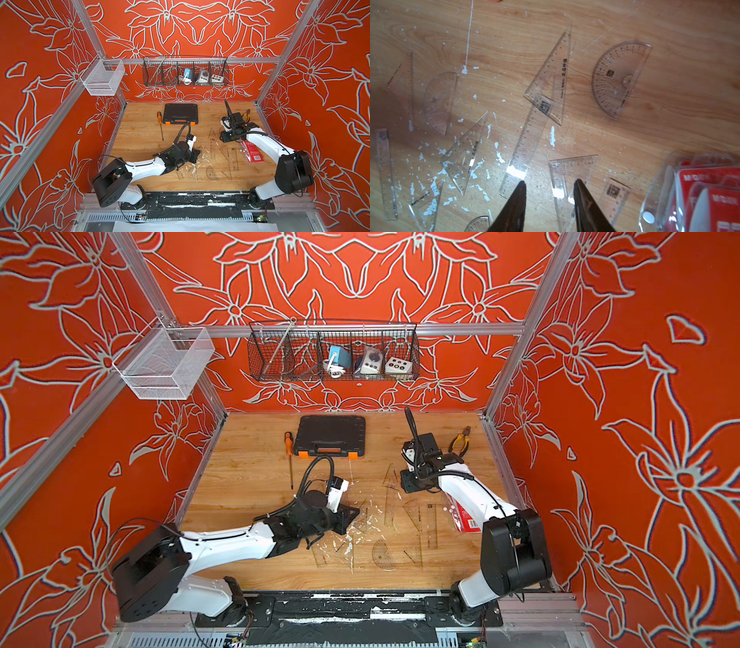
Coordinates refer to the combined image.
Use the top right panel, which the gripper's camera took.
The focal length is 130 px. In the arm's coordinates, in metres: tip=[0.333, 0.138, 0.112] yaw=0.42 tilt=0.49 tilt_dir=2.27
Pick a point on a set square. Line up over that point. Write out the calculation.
Set square: at (563, 68)
Spot straight below the gripper: (561, 150)
Error right in the picture: about 0.003 m
Error up in the picture: about 0.112 m
Picture right, in the arm's axes = (cos(yaw), sin(yaw)) = (cos(0.42), sin(0.42)) = (0.913, 0.408)
Picture up, in the arm's axes = (-sin(yaw), cos(yaw)) = (-0.408, 0.913)
Move = error right * picture right + error up * picture up = 0.003 * (0.913, 0.408) + 0.112 * (-0.408, 0.913) = (-0.043, 0.103) m
Target = tip + move = (0.333, 0.138) + (-0.043, 0.103) = (0.290, 0.241) m
Distance to move = sqrt((-0.043)^2 + 0.103^2) = 0.112 m
Lined up to begin with (within 0.02 m)? 0.112 >= 0.02, so no
